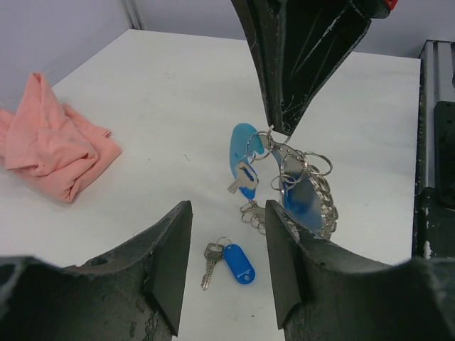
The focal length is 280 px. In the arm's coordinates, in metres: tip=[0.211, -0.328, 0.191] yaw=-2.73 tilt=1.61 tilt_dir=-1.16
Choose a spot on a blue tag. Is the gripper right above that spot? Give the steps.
Blue tag: pixel (239, 264)
Spot straight below the gripper: (252, 302)
Gap right in the picture ≈ -0.011 m
Gap up in the picture ≈ 0.037 m
Picture right, in the arm's axes = (cos(yaw), sin(yaw)) = (cos(-2.73), sin(-2.73)) = (-0.916, -0.400)
Picture up, in the arm's axes = (-sin(yaw), cos(yaw)) = (0.400, -0.916)
Move = gap right · picture right + gap up · picture up = -0.011 · (-0.916, -0.400) + 0.037 · (0.400, -0.916) = (0.025, -0.029) m
New position = tip + move = (0.211, -0.328) + (0.025, -0.029) = (0.236, -0.357) m
Distance to move = √(0.025² + (-0.029)²) = 0.038 m
Lined up (within 0.02 m)? 0.038 ≥ 0.02, so no
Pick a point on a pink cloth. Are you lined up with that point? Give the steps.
Pink cloth: pixel (51, 145)
Spot straight below the gripper: (252, 302)
Gap right in the picture ≈ -0.259 m
Gap up in the picture ≈ 0.193 m
Picture right, in the arm's axes = (cos(yaw), sin(yaw)) = (cos(-2.73), sin(-2.73)) = (-0.916, -0.400)
Picture up, in the arm's axes = (-sin(yaw), cos(yaw)) = (0.400, -0.916)
Move = gap right · picture right + gap up · picture up = -0.259 · (-0.916, -0.400) + 0.193 · (0.400, -0.916) = (0.314, -0.073) m
New position = tip + move = (0.211, -0.328) + (0.314, -0.073) = (0.525, -0.401) m
Distance to move = √(0.314² + (-0.073)²) = 0.322 m
Lined up (within 0.02 m)? 0.322 ≥ 0.02, so no
